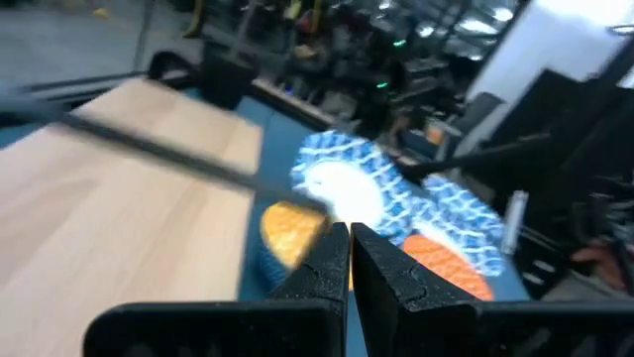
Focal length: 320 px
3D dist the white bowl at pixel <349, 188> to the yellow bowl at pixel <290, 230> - 162mm
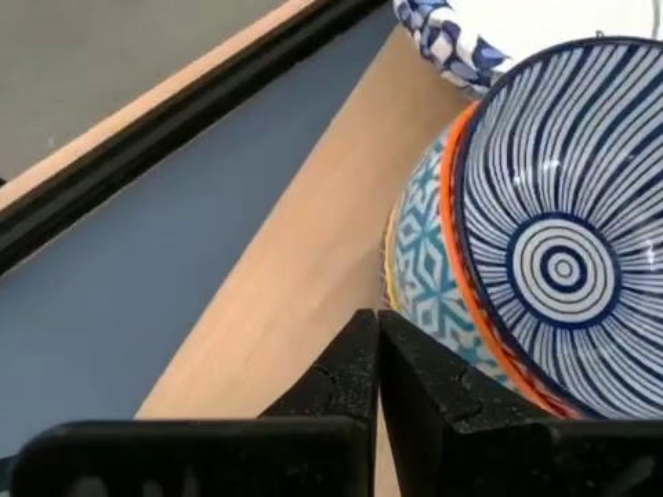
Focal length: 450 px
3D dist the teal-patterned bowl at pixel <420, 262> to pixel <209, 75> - 212mm
